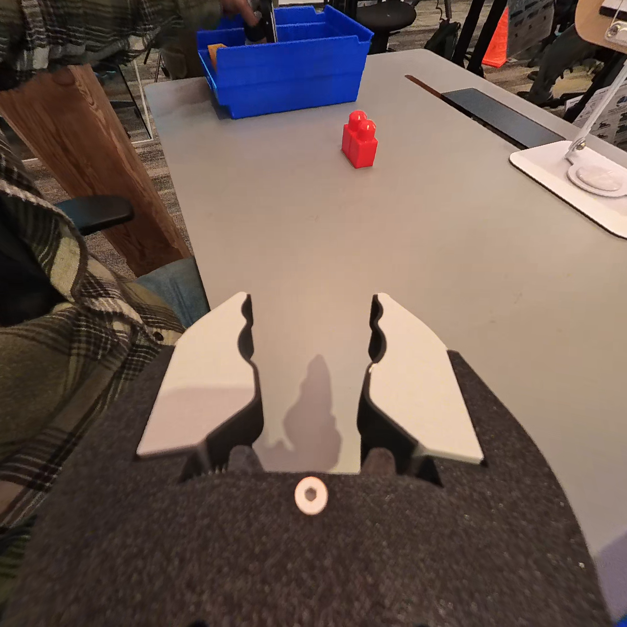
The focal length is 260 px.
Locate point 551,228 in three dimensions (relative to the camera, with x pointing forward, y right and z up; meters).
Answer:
(0.362, 0.327, 0.117)

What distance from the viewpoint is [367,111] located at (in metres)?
0.534

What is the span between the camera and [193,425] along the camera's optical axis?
0.065 metres

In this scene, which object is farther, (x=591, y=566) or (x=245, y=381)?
(x=245, y=381)

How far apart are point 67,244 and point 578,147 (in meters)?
0.728

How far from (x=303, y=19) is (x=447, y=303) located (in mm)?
700

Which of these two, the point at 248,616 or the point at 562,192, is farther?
the point at 562,192

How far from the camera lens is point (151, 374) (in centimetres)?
7.9

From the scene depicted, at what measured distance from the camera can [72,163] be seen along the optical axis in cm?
63.8

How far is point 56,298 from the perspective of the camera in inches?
9.51

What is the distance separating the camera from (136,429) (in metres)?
0.064

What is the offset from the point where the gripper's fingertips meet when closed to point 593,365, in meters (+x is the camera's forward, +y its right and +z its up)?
(0.113, 0.273, -0.060)

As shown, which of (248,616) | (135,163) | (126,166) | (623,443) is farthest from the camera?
(135,163)

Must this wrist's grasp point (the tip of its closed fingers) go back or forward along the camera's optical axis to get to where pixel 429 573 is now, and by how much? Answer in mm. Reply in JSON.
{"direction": "back", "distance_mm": 103}

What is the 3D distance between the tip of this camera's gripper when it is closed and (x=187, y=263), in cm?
46.5

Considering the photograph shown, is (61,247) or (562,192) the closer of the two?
(61,247)

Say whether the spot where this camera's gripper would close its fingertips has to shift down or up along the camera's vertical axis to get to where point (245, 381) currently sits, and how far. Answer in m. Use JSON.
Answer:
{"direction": "down", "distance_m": 0.029}

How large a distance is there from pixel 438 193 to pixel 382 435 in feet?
1.399

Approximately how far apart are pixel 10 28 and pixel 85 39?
80mm

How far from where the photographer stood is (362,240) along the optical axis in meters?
0.341

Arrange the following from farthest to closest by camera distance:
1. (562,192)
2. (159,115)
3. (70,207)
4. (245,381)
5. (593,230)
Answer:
(159,115)
(70,207)
(562,192)
(593,230)
(245,381)

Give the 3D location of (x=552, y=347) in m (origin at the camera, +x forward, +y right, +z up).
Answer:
(0.266, 0.242, -0.034)

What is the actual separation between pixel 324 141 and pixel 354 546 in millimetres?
547

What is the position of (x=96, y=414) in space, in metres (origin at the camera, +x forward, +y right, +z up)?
(0.226, -0.187, -0.087)

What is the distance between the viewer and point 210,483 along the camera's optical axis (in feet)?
0.165

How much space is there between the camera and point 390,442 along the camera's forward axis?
0.222 ft

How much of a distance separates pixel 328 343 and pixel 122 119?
8.826 feet
